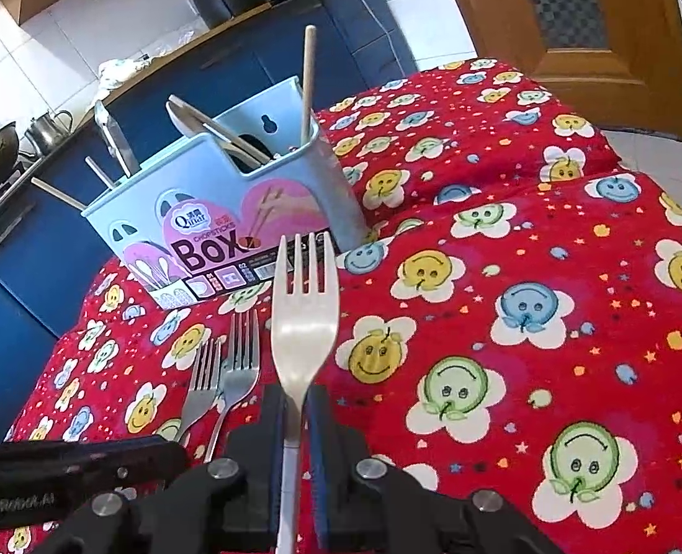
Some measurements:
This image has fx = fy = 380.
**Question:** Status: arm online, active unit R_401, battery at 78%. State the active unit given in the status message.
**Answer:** R_401

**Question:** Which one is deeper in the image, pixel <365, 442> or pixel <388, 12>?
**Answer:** pixel <388, 12>

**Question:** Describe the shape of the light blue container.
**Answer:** It is a long, roughly rectangular open-topped box with a lower section along its front rim.

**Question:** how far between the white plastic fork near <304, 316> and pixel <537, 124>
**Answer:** 9.8 inches

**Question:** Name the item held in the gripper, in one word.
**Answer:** fork

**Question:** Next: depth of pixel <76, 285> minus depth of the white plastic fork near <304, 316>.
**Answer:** 21.0 inches

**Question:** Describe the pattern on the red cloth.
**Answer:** flowers with smiley faces

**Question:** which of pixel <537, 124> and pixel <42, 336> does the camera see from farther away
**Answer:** pixel <42, 336>

